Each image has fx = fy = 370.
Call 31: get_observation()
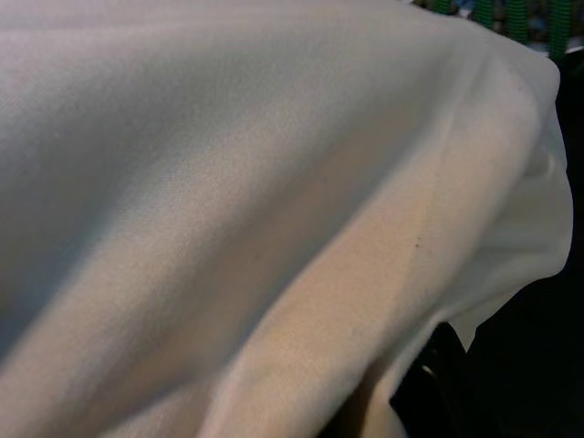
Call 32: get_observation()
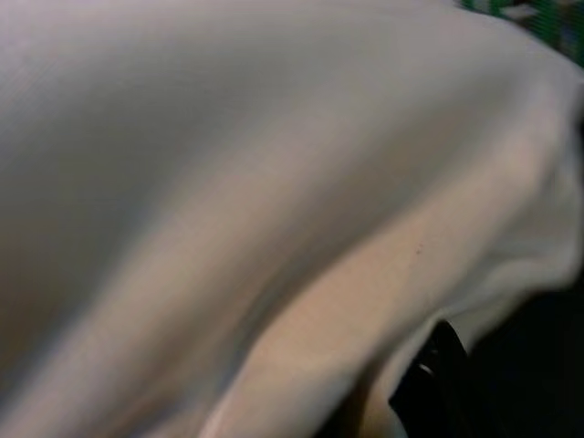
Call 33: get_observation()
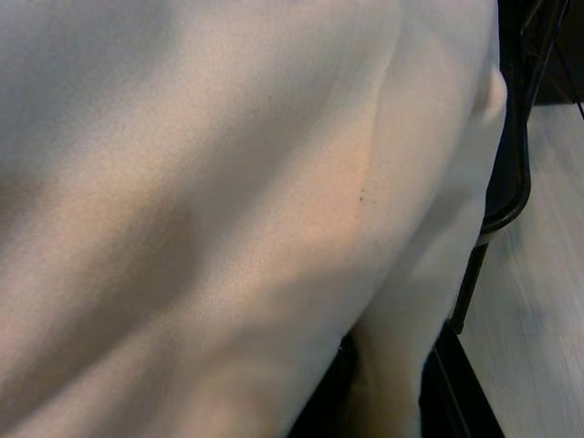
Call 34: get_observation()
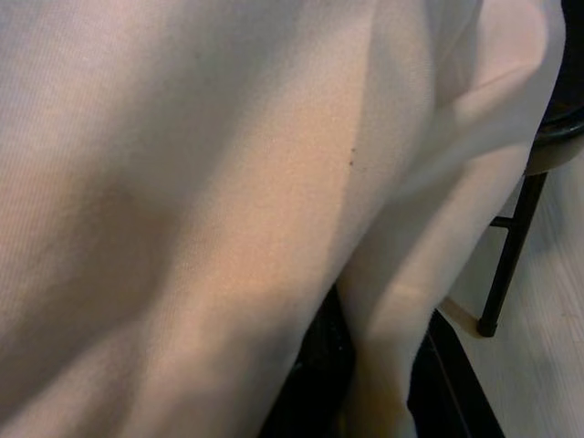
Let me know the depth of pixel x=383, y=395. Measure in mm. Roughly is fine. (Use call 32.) roughly 67mm
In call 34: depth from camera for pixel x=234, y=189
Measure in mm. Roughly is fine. roughly 66mm
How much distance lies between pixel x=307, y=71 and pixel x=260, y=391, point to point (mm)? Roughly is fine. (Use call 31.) roughly 60mm
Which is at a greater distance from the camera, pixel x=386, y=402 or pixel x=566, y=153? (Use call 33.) pixel x=566, y=153
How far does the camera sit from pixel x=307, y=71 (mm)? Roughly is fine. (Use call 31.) roughly 72mm
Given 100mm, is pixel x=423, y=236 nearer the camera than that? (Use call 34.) yes
